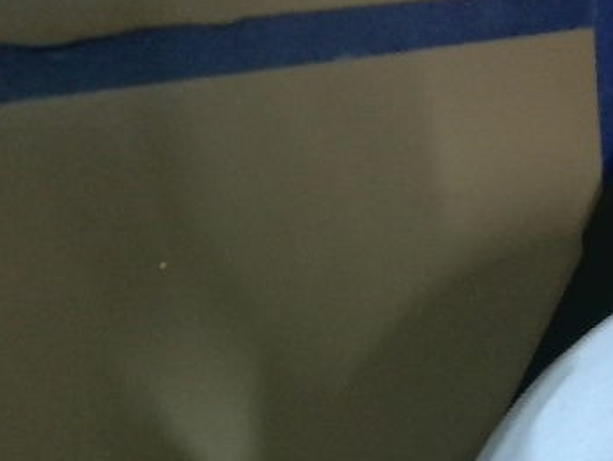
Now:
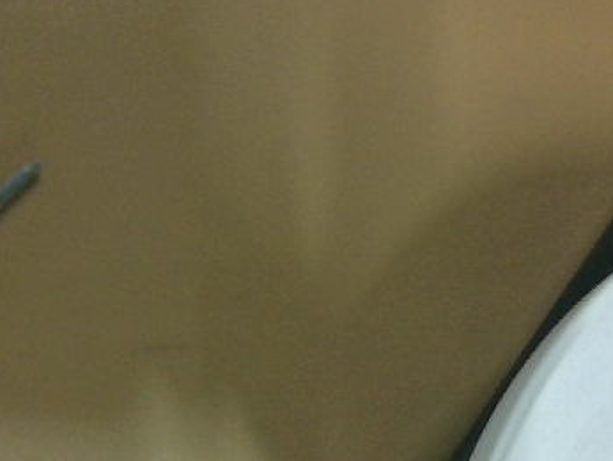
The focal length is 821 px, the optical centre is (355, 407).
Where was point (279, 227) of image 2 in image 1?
[189, 379]
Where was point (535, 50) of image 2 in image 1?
[445, 143]
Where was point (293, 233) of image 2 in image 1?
[206, 381]
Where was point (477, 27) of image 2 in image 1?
[376, 131]
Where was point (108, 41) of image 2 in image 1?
out of view
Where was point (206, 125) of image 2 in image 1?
[89, 287]
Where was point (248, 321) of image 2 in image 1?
out of view
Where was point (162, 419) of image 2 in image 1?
out of view
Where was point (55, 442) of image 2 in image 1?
out of view
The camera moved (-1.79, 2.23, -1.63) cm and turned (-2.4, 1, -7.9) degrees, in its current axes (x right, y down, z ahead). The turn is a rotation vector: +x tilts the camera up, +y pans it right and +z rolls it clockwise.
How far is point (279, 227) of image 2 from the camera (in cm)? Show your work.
Same point in image 1: (189, 379)
Lens distortion: small
Corrected for the turn = (189, 379) rotated by (2.4, -1, 7.9) degrees = (181, 321)
Parallax in x = 181 - 279 = -98 px
Pixels from centre = 181 - 355 = -174 px
Depth = (focal length * move right - pixels from centre * move ahead) / parallax = (821 * (-1.79) - (-174) * (-1.63)) / (-98) = (-1469.59 - 283.62) / (-98) = -1753.21 / (-98) = 17.9 cm
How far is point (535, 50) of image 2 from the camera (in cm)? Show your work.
Same point in image 1: (445, 143)
Lens distortion: small
Corrected for the turn = (445, 143) rotated by (2.4, -1, 7.9) degrees = (470, 119)
Parallax in y = 119 - 50 = 69 px
Pixels from centre = 119 - 407 = -288 px
Depth = (focal length * move down - pixels from centre * move ahead) / parallax = (821 * 2.23 - (-288) * (-1.63)) / 69 = (1830.83 - 469.44) / 69 = 1361.39 / 69 = 19.7 cm
